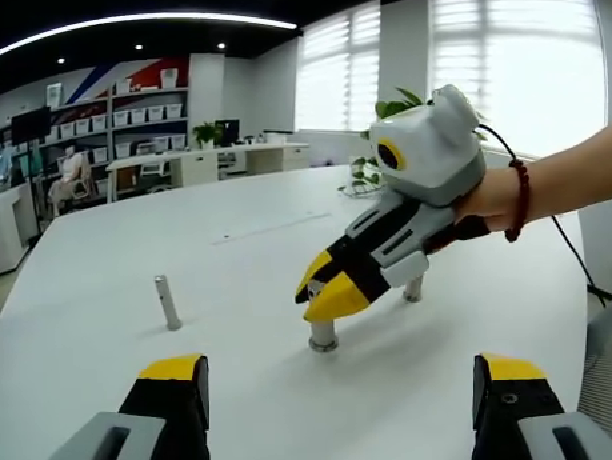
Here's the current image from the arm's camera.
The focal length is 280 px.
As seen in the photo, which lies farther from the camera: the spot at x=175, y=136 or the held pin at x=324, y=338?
Farther: the spot at x=175, y=136
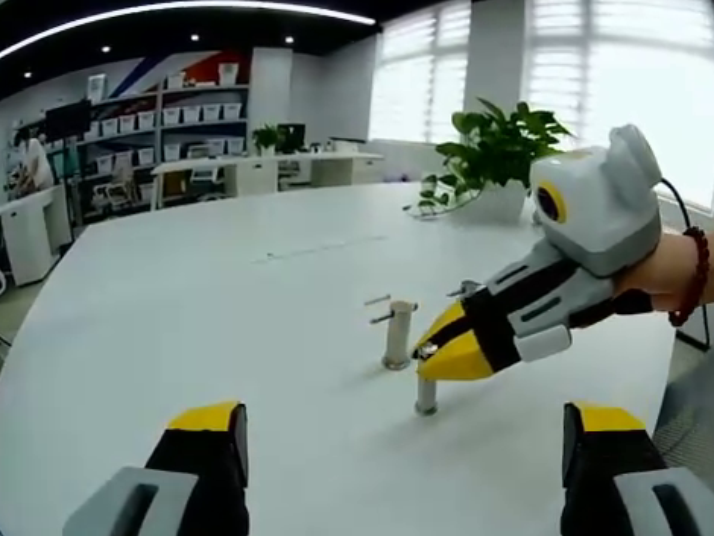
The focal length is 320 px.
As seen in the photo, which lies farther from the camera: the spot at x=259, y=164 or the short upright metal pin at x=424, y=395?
Farther: the spot at x=259, y=164
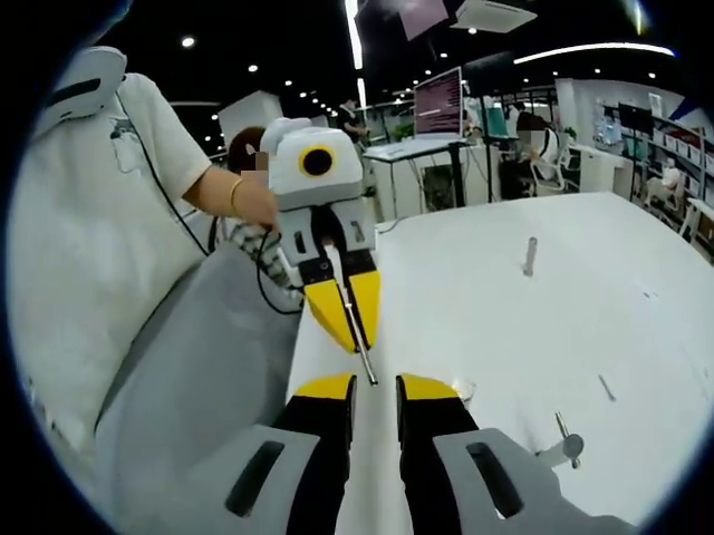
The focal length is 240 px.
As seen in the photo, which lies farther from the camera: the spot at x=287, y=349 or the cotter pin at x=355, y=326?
Farther: the spot at x=287, y=349
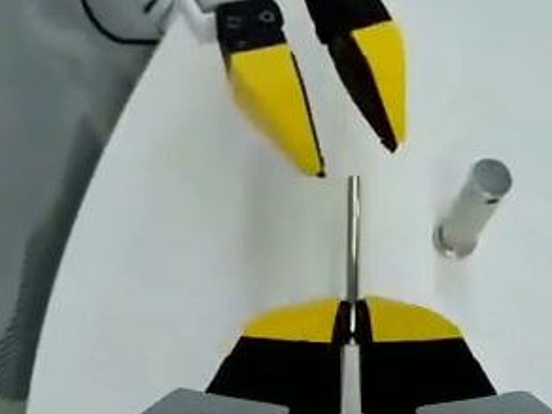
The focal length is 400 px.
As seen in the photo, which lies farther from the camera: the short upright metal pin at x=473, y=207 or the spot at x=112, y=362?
Farther: the spot at x=112, y=362
